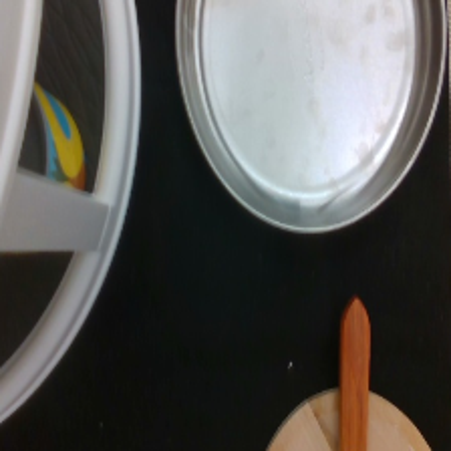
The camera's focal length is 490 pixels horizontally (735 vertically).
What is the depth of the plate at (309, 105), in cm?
30.5
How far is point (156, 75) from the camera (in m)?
0.32
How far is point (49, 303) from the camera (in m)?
0.30
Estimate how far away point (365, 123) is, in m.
0.32
